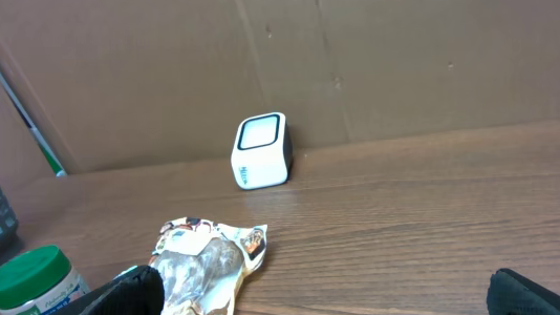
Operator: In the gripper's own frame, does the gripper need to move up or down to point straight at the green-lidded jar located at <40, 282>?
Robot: down
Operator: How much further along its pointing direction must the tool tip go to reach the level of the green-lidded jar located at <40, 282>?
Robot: around 0.175 meters
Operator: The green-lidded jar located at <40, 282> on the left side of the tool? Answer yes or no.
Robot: yes
